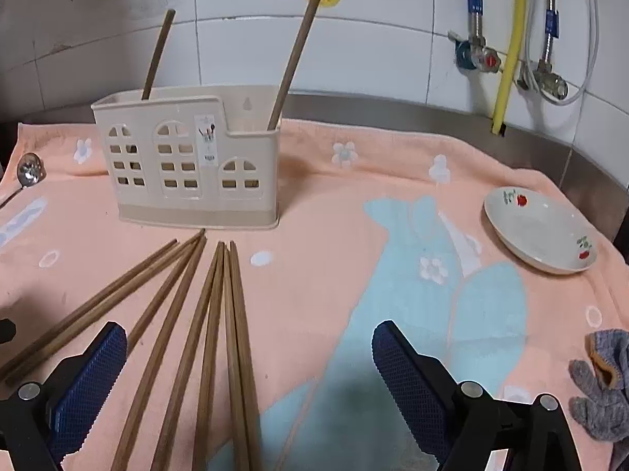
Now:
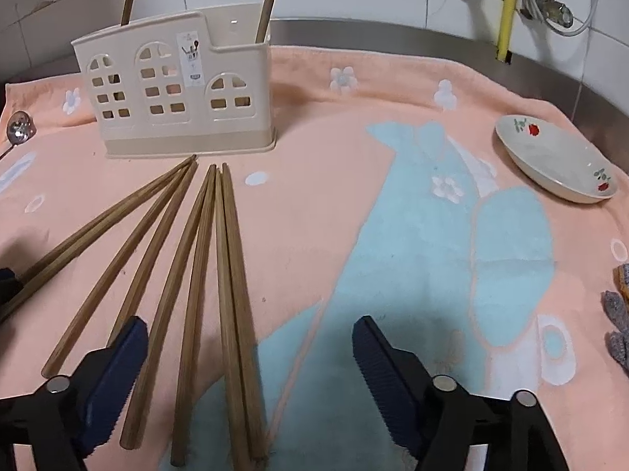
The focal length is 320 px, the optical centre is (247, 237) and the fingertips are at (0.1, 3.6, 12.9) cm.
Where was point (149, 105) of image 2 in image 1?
[164, 179]
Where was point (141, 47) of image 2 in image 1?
[159, 124]
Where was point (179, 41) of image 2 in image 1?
[197, 123]
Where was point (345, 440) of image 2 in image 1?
out of view
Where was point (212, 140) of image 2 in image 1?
[221, 216]
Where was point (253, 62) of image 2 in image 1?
[264, 149]
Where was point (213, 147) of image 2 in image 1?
[221, 223]
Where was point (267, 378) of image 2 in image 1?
[268, 442]
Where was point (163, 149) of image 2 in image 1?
[174, 219]
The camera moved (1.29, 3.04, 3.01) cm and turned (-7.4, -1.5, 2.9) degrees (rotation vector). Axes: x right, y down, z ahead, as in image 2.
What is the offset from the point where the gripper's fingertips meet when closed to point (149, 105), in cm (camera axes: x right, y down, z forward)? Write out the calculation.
Match in image 1: (164, 179)
Lens distortion: too large to triangulate
Depth by eye ≈ 28.1 cm
Right of the camera ≈ -9.5 cm
Down from the camera ≈ -12.8 cm
From the fingertips = (right, down, depth) - fingertips = (-9.5, -12.8, 28.1) - (0.1, 3.6, 12.9) = (-9.6, -16.4, 15.2) cm
Would closing now pinch that exact spot? no
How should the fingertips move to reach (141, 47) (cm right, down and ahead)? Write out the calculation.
Match in image 1: (159, 124)
Lens distortion: too large to triangulate
Depth by eye ≈ 23.7 cm
Right of the camera ≈ -9.4 cm
Down from the camera ≈ -16.9 cm
From the fingertips = (right, down, depth) - fingertips = (-9.4, -16.9, 23.7) - (0.1, 3.6, 12.9) = (-9.5, -20.5, 10.8) cm
Would closing now pinch that exact spot? no
